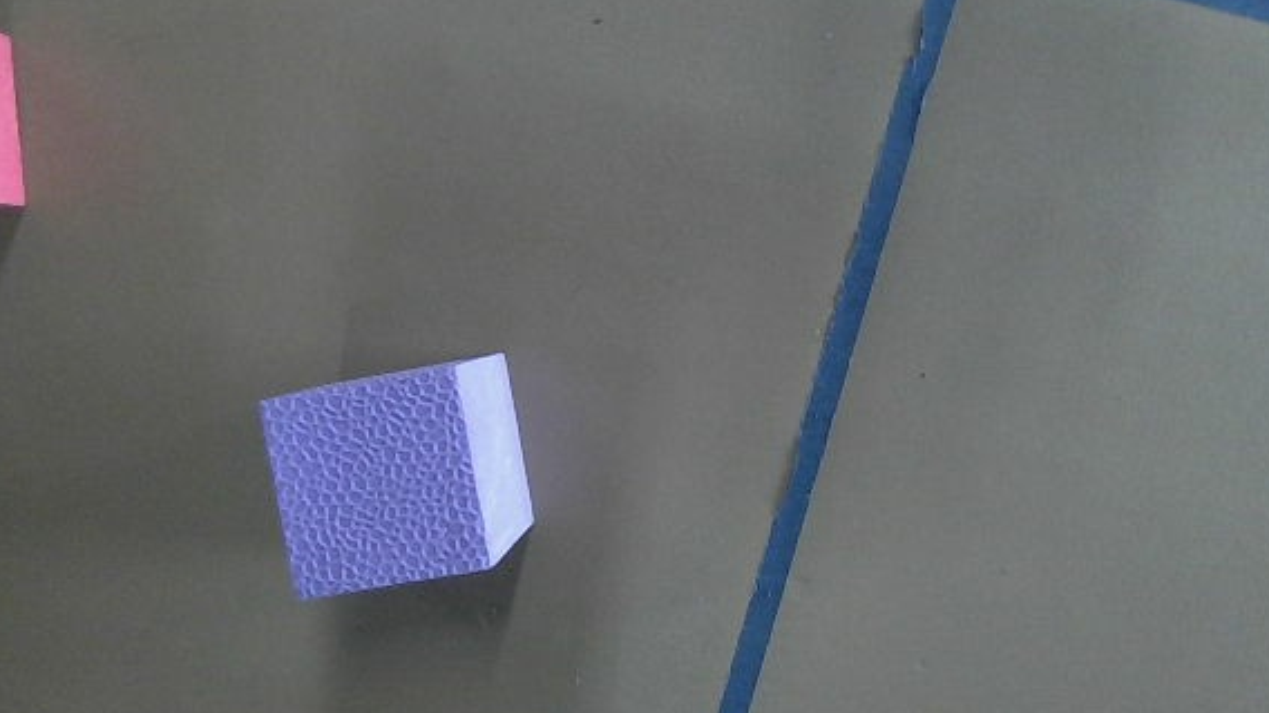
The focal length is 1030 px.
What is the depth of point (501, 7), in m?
0.353
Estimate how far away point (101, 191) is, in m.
0.365
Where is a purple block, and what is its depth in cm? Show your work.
Location: (389, 474)
Endpoints: (277, 502), (523, 456)
Apparent size = √((523 - 277)² + (502 - 456)²) = 250 px
Real size ≈ 7.9 cm
Distance = focal length × real size / apparent size = 1030 × 7.9 / 250 = 32.5 cm
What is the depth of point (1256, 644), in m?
0.347
